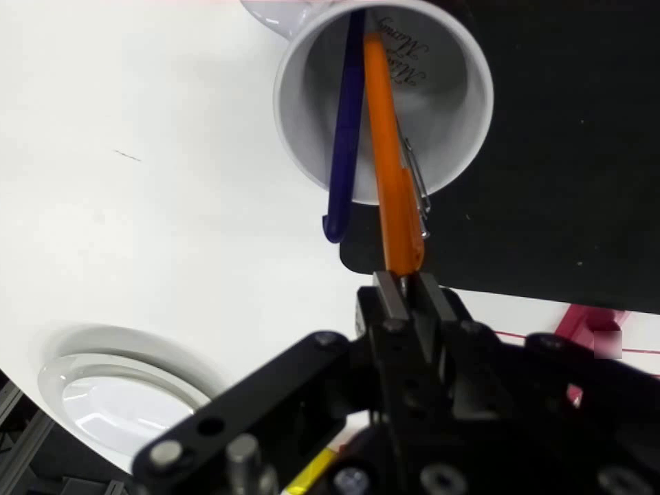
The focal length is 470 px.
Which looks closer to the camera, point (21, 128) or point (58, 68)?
point (58, 68)

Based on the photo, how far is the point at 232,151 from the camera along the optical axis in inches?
12.99

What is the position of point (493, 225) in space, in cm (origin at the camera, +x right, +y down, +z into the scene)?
(11.4, -1.5, 33.5)

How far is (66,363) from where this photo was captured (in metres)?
0.512

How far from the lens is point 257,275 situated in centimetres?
40.5

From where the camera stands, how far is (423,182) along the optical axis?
0.212 m

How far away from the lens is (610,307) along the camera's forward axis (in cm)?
36.7

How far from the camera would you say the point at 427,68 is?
26.7 centimetres

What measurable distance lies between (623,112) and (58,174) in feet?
1.288

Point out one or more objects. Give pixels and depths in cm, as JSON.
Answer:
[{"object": "slim orange plastic pen", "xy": [388, 152], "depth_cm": 18.6}, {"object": "black-and-white ceramic mug", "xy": [456, 116], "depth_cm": 22.5}]

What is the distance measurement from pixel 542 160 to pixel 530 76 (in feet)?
0.181

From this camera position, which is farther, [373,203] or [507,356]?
[373,203]

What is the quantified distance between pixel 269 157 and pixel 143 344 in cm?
28.4

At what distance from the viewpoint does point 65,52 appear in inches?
11.76

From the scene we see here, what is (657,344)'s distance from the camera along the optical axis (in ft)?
1.280

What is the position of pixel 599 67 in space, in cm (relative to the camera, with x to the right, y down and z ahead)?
(14.6, -9.8, 26.1)

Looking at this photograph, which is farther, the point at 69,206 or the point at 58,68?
the point at 69,206

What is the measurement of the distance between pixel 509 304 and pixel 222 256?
239 mm
